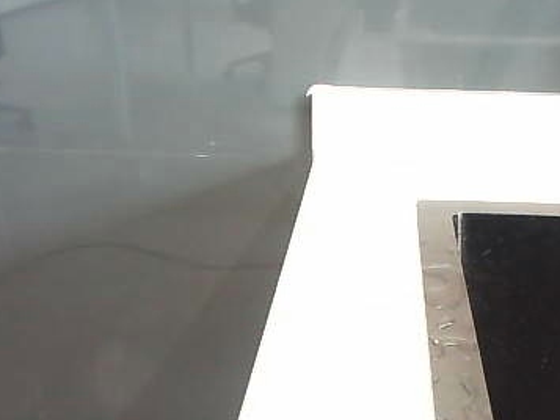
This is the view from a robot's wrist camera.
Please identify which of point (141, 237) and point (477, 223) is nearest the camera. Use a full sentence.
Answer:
Of point (141, 237) and point (477, 223), the lower depth value goes to point (477, 223).
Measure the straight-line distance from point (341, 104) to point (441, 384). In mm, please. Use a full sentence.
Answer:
Point (341, 104) and point (441, 384) sit about 344mm from each other.
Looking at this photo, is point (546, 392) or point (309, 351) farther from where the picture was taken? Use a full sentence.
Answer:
Depth comparison of point (546, 392) and point (309, 351): the farther is point (546, 392).
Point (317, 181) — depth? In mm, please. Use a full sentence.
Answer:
The camera sees point (317, 181) at a depth of 554mm.
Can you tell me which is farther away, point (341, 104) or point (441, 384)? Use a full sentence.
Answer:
Looking at point (341, 104) and point (441, 384), the one further back is point (341, 104).
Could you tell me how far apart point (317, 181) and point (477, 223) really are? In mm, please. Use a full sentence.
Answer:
distance from point (317, 181) to point (477, 223) is roughly 132mm
